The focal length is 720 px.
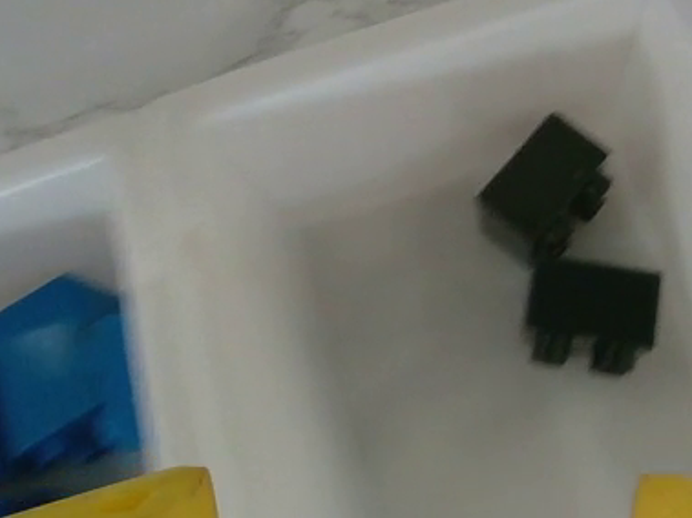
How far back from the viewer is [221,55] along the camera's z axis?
25.2cm

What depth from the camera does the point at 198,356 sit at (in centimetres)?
14.1

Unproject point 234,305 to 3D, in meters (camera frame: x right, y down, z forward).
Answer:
(-0.022, 0.009, 0.149)

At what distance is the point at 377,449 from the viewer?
0.205 meters

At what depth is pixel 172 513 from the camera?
0.083m

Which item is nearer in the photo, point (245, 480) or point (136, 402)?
point (245, 480)

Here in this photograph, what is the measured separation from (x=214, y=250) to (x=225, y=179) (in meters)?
0.021

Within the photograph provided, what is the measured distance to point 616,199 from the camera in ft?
0.673

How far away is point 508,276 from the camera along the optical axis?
0.208 meters

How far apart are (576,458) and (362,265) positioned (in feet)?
0.269

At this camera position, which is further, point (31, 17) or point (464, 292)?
point (31, 17)

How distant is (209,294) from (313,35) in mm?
133

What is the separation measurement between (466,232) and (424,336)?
0.033 metres

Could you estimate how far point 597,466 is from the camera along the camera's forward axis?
0.190 metres

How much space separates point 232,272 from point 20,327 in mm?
83

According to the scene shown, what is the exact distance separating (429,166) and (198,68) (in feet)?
0.322

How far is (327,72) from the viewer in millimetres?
150

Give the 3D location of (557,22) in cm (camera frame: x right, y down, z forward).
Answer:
(4.4, -4.9, 14.4)

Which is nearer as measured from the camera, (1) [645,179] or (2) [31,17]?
(1) [645,179]

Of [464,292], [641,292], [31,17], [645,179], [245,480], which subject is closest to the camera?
[245,480]

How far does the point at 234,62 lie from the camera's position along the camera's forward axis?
250 mm

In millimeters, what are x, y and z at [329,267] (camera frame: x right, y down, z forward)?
(-5, 2, 220)

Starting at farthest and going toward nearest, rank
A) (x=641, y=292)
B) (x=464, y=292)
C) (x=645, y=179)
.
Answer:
(x=464, y=292), (x=645, y=179), (x=641, y=292)
